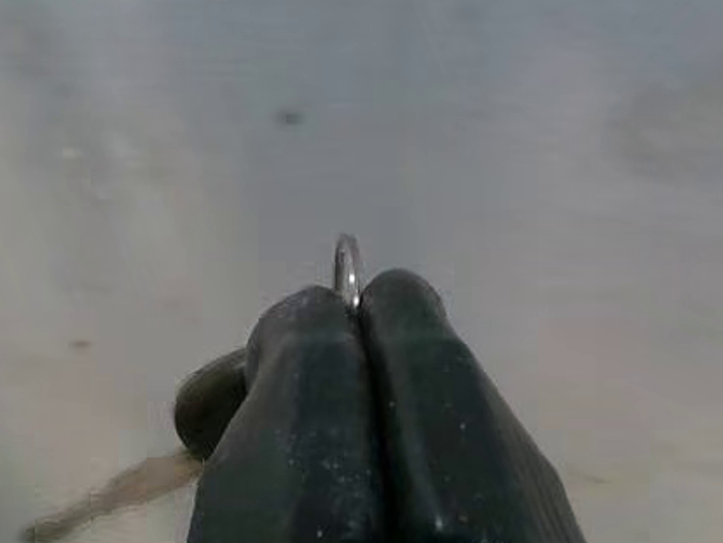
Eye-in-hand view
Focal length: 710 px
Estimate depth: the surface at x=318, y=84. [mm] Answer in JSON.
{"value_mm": 277}
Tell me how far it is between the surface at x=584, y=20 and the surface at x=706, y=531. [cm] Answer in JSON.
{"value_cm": 21.4}
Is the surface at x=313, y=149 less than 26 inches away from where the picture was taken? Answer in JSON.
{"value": true}
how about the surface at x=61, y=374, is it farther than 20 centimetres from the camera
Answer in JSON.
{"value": true}
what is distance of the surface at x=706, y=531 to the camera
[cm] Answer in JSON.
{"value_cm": 30.3}
